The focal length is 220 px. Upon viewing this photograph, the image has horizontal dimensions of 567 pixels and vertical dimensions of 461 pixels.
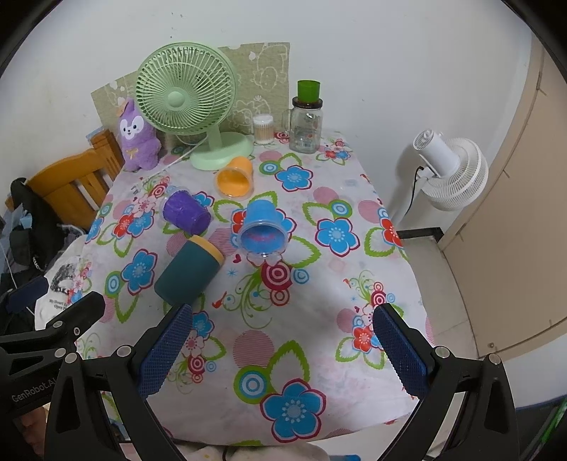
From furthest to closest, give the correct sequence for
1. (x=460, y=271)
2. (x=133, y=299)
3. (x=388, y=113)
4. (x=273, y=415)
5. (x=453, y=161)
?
1. (x=460, y=271)
2. (x=388, y=113)
3. (x=453, y=161)
4. (x=133, y=299)
5. (x=273, y=415)

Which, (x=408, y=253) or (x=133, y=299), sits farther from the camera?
(x=408, y=253)

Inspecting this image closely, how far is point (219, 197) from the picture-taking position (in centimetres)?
44.7

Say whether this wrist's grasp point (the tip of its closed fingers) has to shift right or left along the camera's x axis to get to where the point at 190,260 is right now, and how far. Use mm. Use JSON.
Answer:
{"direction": "left", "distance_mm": 134}

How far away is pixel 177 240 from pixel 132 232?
13.3 cm

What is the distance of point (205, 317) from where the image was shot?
0.305m

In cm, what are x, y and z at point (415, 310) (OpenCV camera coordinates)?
(22.1, 11.2, 30.0)

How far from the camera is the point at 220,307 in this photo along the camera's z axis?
0.314 meters

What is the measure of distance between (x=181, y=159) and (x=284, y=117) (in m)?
0.327

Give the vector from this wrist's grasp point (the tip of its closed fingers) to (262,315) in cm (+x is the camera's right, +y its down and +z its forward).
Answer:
(-3.0, 7.0, 17.9)

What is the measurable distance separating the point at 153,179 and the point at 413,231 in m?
1.400

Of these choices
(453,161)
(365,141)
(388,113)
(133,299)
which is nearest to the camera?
(133,299)

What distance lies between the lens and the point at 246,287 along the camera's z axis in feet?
1.092

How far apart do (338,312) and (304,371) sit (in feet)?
0.330

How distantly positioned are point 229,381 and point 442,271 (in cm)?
142.8

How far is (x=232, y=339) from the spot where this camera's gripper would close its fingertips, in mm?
201

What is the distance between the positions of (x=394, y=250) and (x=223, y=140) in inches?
20.00

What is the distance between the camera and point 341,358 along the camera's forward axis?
268 millimetres

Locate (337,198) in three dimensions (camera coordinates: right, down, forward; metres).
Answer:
(0.116, -0.093, 0.441)

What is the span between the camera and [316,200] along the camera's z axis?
43.7 cm

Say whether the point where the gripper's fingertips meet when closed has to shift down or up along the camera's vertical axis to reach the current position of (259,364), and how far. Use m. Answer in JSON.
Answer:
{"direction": "down", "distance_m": 0.131}

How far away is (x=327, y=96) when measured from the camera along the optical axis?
0.531 meters

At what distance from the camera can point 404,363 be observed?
0.070 metres

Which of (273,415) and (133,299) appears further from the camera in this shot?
(133,299)

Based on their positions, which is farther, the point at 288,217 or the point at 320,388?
the point at 288,217

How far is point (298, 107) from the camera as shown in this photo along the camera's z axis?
43.8cm

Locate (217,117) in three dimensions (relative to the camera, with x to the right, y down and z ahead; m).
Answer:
(-0.131, -0.256, 0.379)
